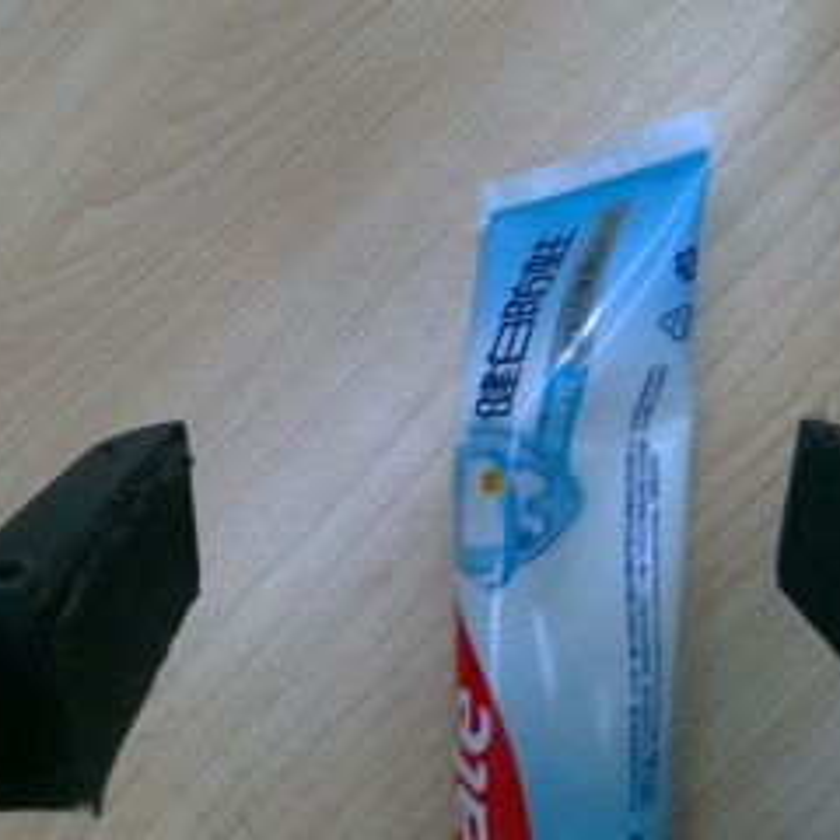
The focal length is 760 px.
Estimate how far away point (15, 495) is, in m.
0.21
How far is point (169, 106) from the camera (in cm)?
19.8
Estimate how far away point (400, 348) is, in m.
0.18
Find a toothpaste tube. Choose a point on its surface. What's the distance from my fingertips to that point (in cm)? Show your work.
Where the fingertips would meet: pixel (471, 470), depth: about 11.4 cm
Toothpaste tube: pixel (582, 526), depth: about 14.1 cm
Forward = object depth - fingertip depth = 14.1 - 11.4 = 2.7 cm
Right of the fingertips: about 2.3 cm
Down from the fingertips: about 1.2 cm
Straight-line distance = sqrt(forward^2 + right^2 + down^2) = sqrt(2.7^2 + 2.3^2 + 1.2^2) = 3.7 cm
